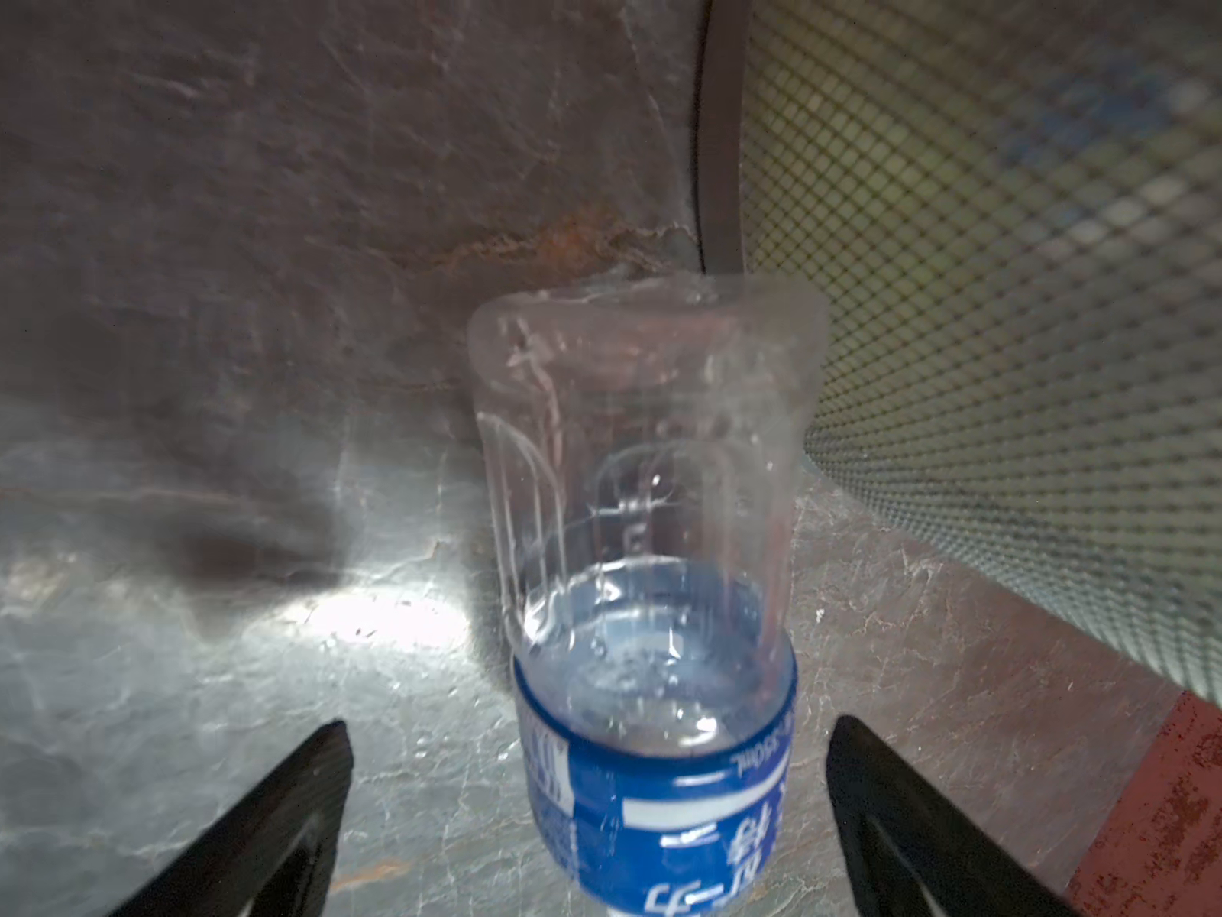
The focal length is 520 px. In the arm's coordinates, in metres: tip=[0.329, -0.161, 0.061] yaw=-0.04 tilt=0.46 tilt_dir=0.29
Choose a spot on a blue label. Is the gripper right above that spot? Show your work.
Blue label: pixel (663, 829)
Where the gripper would land: (579, 744)
Offset right in the picture ≈ 0.012 m
Offset up in the picture ≈ -0.014 m
Picture right, in the arm's axes = (cos(yaw), sin(yaw)) = (cos(-0.04), sin(-0.04)) = (0.999, -0.040)
Picture up, in the arm's axes = (-sin(yaw), cos(yaw)) = (0.040, 0.999)
Move = offset right × picture right + offset up × picture up = 0.012 × (0.999, -0.040) + (-0.014) × (0.040, 0.999) = (0.011, -0.014) m
Target = tip + move = (0.329, -0.161) + (0.011, -0.014) = (0.340, -0.175) m
Length of the move = √(0.011² + (-0.014)²) = 0.018 m
Lined up (within 0.02 m)? 0.018 < 0.02, so yes
